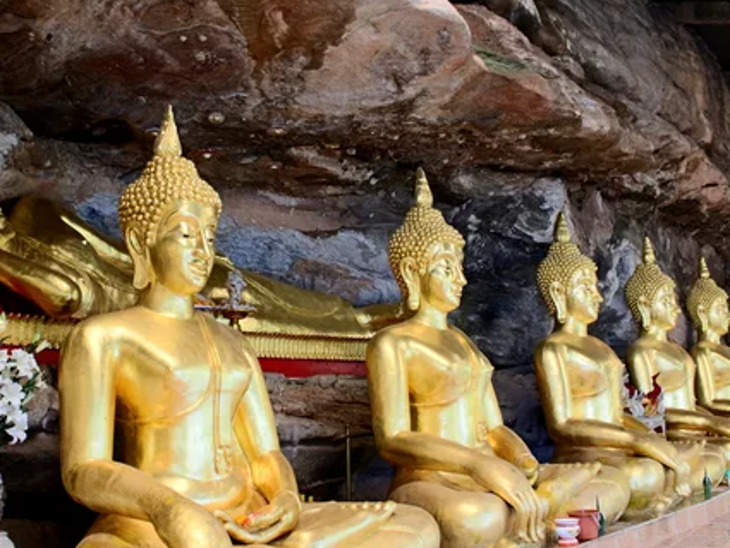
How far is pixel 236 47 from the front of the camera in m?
4.34

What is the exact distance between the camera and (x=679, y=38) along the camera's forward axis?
345 inches

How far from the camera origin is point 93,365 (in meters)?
3.42

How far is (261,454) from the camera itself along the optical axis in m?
3.80

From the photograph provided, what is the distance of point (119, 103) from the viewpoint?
4.76 metres

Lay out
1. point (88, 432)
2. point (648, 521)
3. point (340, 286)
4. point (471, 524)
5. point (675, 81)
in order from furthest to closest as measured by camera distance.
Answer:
point (675, 81) → point (340, 286) → point (648, 521) → point (471, 524) → point (88, 432)

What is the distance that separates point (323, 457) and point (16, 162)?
2186 millimetres

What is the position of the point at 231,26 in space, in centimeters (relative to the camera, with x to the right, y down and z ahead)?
(-50, -93, 418)

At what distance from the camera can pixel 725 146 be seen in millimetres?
9300

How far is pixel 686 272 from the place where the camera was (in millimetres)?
10300

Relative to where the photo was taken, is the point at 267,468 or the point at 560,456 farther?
the point at 560,456

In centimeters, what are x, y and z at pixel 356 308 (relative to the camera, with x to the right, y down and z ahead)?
(-5, 19, 618)

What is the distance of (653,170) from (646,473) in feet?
8.75

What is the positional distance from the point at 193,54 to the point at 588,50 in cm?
306

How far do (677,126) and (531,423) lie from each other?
2.34 m

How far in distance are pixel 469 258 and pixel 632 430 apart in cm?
152

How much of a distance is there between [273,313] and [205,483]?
2064 millimetres

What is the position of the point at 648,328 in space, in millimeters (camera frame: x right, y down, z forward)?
(1952, 379, 7785)

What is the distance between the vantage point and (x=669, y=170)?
25.7ft

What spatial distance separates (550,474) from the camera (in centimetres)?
491

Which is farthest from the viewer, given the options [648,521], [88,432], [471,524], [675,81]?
[675,81]

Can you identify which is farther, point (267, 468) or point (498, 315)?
point (498, 315)

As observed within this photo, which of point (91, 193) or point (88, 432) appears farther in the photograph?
point (91, 193)
